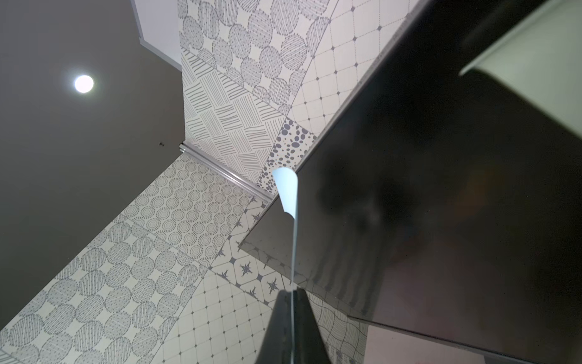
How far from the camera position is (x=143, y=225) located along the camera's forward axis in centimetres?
69.5

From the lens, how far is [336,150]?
138 millimetres

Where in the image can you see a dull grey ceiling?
(54, 156)

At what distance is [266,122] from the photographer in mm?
635

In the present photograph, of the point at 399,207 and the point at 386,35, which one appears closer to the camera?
the point at 399,207

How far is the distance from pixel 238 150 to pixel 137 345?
596 millimetres

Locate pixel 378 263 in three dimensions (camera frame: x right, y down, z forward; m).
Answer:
(0.099, 0.086, 0.245)

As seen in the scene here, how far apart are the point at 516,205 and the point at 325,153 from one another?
0.346 feet

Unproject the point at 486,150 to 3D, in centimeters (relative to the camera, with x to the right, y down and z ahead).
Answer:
(9.0, -1.3, 9.8)

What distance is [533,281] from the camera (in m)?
0.16

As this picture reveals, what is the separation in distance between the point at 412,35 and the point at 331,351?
879mm

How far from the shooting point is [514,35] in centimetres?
6.6

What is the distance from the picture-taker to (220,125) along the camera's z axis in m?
0.72

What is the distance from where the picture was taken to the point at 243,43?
1.614 feet

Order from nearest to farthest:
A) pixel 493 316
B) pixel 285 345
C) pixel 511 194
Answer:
pixel 285 345
pixel 511 194
pixel 493 316

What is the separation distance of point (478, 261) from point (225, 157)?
81.1 centimetres

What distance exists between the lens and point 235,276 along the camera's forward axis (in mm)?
729

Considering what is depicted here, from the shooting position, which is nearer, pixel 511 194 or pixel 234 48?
pixel 511 194
